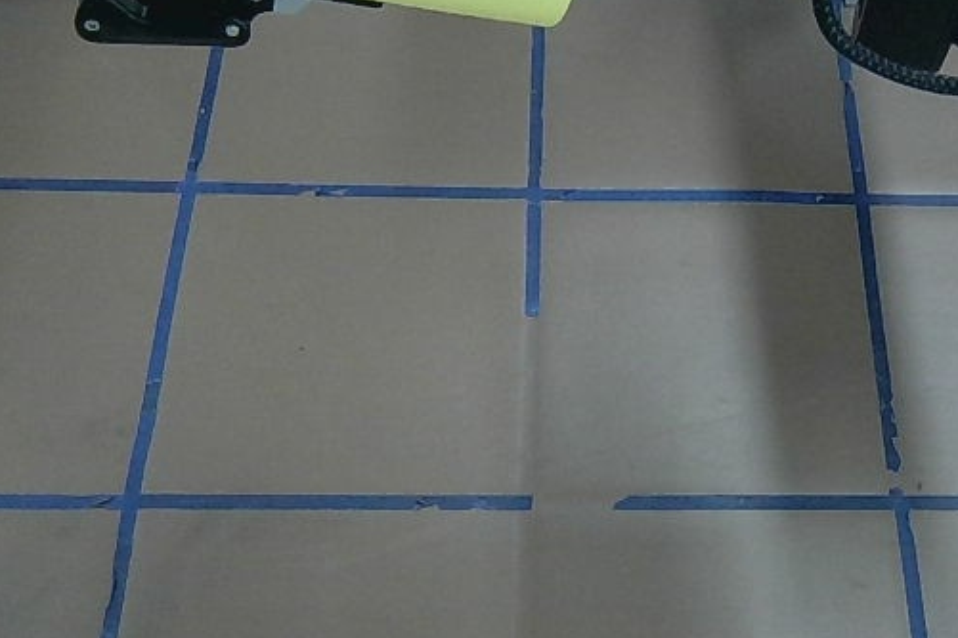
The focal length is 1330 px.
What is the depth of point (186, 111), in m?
0.99
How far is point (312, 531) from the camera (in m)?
0.84
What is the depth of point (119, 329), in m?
0.90
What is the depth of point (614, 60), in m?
1.03
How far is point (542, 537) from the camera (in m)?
0.84
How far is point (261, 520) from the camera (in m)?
0.84
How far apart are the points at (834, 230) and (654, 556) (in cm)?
28.3
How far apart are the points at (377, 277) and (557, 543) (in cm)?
23.4
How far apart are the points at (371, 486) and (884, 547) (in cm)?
33.1
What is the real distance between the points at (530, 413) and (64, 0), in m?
0.51
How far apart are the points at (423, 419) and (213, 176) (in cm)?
25.3
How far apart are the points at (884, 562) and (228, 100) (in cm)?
58.2
